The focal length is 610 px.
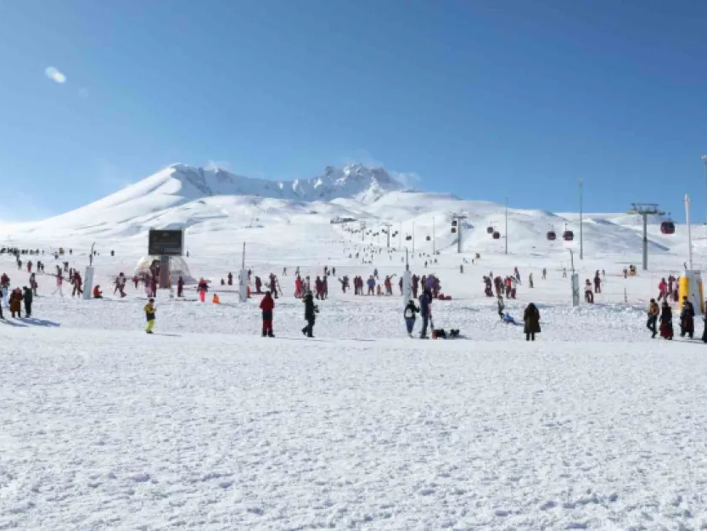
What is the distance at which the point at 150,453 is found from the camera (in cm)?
549

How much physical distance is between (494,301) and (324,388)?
78.0 ft

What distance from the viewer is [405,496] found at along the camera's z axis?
15.0 feet

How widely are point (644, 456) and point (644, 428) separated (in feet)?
3.70

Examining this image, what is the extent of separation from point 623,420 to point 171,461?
5.00 m

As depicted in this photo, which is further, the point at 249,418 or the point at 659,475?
the point at 249,418

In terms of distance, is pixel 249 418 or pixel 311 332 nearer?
pixel 249 418

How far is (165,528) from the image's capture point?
3951 mm

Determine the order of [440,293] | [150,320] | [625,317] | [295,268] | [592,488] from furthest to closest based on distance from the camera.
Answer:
1. [295,268]
2. [440,293]
3. [625,317]
4. [150,320]
5. [592,488]

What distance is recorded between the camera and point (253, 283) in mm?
44859

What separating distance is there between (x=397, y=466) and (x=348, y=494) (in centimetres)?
79

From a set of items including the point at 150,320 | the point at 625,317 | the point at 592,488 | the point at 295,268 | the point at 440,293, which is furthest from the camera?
the point at 295,268

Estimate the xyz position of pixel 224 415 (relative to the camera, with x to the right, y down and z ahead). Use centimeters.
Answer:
(-147, 171, 701)

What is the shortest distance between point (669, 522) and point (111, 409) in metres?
5.78

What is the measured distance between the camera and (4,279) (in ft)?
98.9

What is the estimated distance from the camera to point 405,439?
612cm

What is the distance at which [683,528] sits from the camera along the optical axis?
13.5 ft

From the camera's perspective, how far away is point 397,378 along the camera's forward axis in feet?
32.5

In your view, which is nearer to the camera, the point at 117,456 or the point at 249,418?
the point at 117,456

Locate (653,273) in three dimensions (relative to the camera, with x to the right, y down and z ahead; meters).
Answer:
(27.34, 0.70, 55.52)

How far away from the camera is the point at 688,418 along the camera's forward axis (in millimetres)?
7139

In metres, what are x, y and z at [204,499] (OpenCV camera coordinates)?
(-1.07, 1.68, 4.42)

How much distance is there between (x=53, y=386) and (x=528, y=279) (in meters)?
44.9
